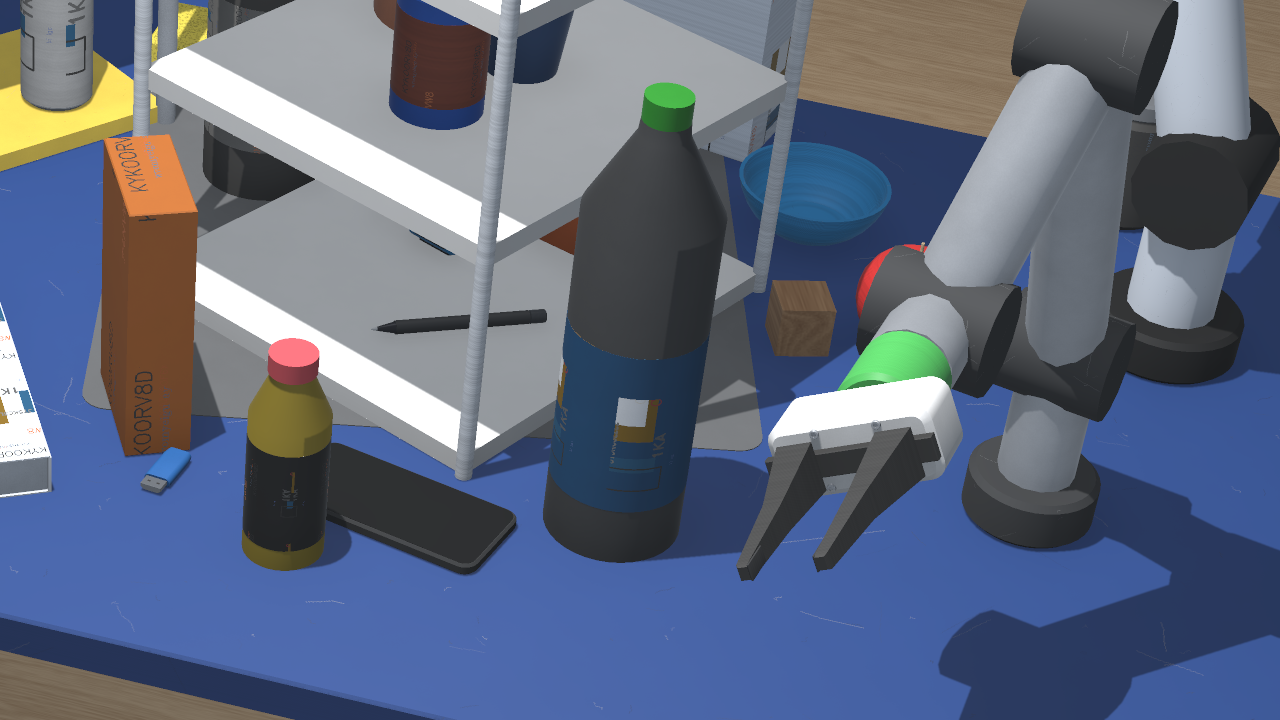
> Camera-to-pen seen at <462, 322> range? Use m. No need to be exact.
2.0 metres
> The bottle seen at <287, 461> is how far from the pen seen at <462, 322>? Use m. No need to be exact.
0.3 metres
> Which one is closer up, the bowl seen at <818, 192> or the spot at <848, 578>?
the spot at <848, 578>
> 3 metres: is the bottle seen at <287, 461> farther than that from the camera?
no
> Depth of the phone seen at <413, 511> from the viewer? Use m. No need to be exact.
1.8 metres
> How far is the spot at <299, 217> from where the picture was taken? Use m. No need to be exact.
2.1 metres
